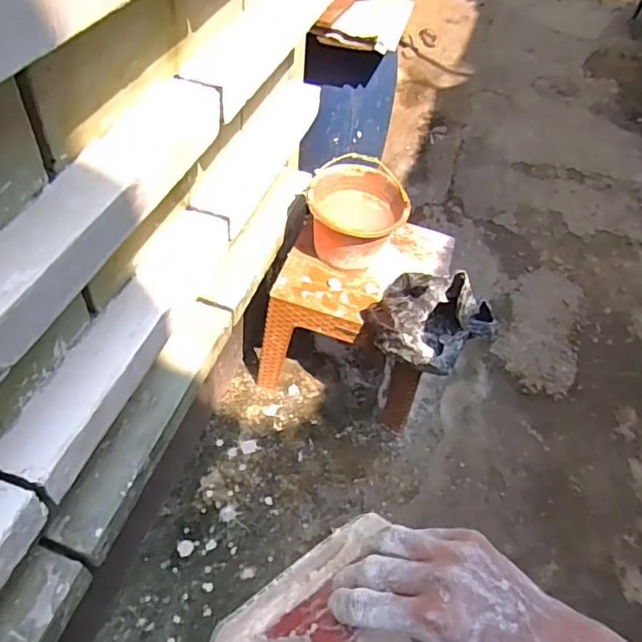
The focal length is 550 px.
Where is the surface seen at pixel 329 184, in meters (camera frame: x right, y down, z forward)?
(0.023, -0.377, 1.512)

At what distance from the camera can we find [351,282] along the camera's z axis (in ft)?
4.942

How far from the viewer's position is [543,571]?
155.6 centimetres

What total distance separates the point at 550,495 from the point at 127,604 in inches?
49.57

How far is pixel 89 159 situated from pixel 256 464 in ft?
3.709

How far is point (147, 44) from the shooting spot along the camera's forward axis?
79.9 cm

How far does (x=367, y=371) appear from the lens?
1902 millimetres

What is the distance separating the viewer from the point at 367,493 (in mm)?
1639

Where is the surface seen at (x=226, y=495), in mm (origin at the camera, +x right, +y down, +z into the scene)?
(-274, 503, 1581)

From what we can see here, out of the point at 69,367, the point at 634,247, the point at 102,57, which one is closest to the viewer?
the point at 102,57

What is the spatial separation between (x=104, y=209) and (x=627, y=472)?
5.705 feet

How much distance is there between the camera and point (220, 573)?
1.461 meters

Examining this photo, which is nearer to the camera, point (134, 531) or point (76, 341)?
point (76, 341)

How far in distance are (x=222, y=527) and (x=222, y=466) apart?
177 mm

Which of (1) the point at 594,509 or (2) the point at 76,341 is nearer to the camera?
(2) the point at 76,341

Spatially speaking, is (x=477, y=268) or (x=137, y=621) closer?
(x=137, y=621)

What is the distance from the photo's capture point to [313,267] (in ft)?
4.986

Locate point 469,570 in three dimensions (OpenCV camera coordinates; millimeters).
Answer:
(87, 146, 321)

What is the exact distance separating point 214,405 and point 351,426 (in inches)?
17.64

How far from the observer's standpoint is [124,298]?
38.23 inches

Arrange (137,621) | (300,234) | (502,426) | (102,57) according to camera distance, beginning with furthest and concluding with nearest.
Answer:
(502,426) > (300,234) > (137,621) > (102,57)

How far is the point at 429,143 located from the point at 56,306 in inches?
97.32

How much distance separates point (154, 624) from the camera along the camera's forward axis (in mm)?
1357
